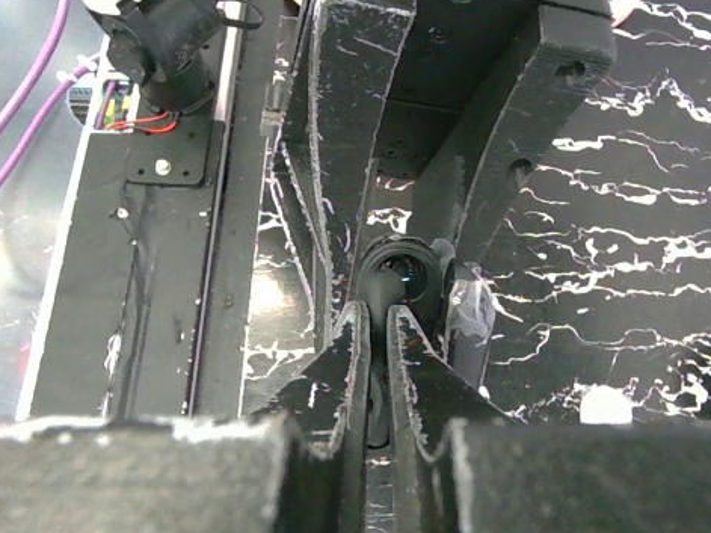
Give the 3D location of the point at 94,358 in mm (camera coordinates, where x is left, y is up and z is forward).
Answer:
(210, -74, 491)

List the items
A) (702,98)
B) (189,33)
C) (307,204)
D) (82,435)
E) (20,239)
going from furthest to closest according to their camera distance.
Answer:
(702,98), (20,239), (189,33), (307,204), (82,435)

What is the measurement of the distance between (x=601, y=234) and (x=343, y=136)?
0.449 metres

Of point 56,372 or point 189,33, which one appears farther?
point 56,372

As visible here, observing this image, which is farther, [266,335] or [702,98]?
[702,98]

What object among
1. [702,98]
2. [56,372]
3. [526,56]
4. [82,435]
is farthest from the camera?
[702,98]

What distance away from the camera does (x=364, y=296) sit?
0.492ft

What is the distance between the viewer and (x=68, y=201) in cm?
53.3

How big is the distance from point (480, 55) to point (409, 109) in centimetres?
3.2

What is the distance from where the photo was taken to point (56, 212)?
20.99 inches

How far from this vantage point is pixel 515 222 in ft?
1.769

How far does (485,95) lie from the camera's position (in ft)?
0.532

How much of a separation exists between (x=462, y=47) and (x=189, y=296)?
403mm

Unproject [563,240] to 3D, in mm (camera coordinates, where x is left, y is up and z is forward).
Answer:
(-192, 24, 534)

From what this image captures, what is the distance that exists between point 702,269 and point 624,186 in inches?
4.10

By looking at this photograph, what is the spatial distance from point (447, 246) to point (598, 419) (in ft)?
1.252

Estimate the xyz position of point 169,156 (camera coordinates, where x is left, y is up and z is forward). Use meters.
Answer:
(0.168, 0.100, 0.542)

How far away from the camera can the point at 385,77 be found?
0.141 m

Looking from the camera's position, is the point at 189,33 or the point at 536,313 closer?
the point at 189,33

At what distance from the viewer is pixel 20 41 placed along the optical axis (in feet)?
1.938

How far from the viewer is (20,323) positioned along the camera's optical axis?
1.647ft

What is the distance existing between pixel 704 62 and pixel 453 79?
581mm

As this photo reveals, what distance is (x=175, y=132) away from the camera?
1.803ft
